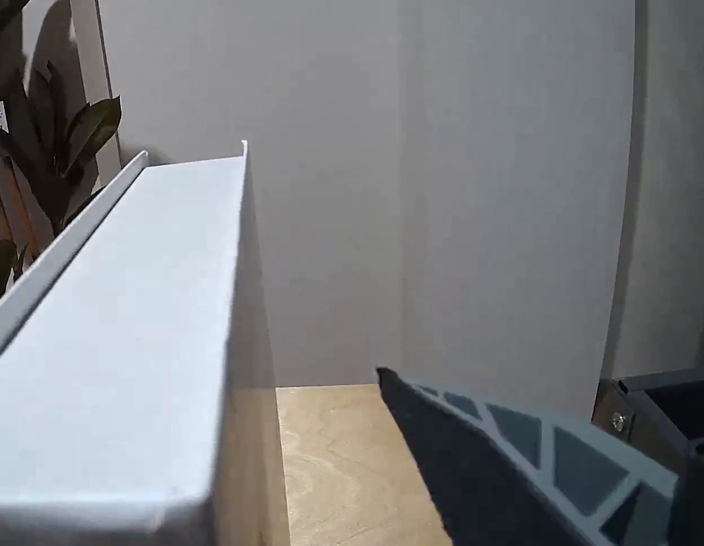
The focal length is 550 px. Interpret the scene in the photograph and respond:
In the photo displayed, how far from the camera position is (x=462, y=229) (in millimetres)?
1417

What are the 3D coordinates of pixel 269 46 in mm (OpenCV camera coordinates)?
(-192, -586, 1374)

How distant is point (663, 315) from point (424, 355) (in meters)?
0.80

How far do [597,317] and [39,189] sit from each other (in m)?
1.45

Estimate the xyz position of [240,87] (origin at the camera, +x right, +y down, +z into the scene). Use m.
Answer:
(-0.275, -0.491, 1.407)

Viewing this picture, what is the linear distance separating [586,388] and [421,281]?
0.57 metres

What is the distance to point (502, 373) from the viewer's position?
1.59 metres

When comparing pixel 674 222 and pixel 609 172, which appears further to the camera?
pixel 674 222

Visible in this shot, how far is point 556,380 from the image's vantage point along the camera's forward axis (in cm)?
161.1

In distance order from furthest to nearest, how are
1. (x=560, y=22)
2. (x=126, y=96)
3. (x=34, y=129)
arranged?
(x=126, y=96)
(x=560, y=22)
(x=34, y=129)

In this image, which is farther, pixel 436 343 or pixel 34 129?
pixel 436 343

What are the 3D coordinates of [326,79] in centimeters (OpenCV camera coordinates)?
(-4.9, -50.2, 142.4)

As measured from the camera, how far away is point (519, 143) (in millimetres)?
1351

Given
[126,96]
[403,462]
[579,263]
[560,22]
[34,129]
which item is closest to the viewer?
[403,462]

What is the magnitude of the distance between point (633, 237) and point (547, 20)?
2.381 ft

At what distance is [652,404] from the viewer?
0.34 m

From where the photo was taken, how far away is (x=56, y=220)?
4.017 feet

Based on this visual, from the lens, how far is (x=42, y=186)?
114.2cm

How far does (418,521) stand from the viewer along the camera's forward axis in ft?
1.36

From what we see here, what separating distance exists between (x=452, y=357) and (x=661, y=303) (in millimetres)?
723

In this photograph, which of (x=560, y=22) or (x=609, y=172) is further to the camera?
(x=609, y=172)

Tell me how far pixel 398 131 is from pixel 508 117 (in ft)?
0.96

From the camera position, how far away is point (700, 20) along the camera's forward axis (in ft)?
4.83
